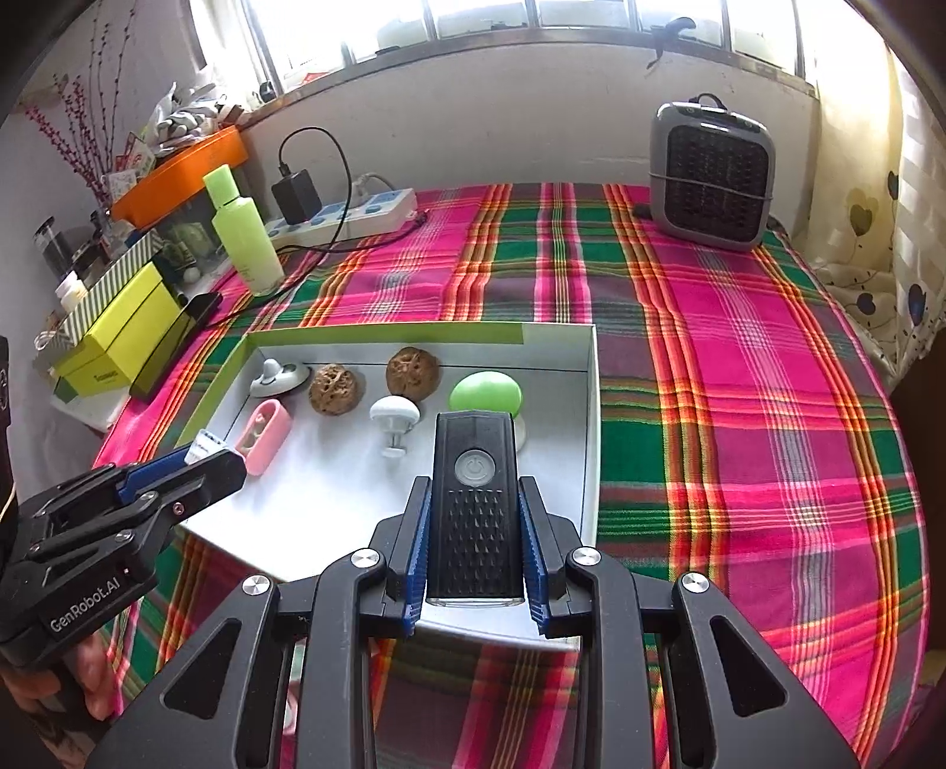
With one ping from a sonar on the camera, would it pick up the echo off the round power button at pixel <474, 468> before the one off the grey heater at pixel <710, 156>? Answer: yes
If a flashlight at the grey heater at pixel <710, 156> were aimed straight at the round power button at pixel <474, 468>, which way across the photo would its beam point, left or right? Answer: left
Suppose a cable pulls the pink clip at pixel <271, 423> and the round power button at pixel <474, 468> toward the lens at the same speed. Does the round power button at pixel <474, 468> arrive first? Answer: yes
In Hebrew reading order, which of the grey heater at pixel <710, 156> or the round power button at pixel <474, 468> would be read first? Answer: the grey heater
After mirroring the image top-to-bottom, which would appear higher, the grey heater at pixel <710, 156> or the pink clip at pixel <271, 423>? Answer: the pink clip
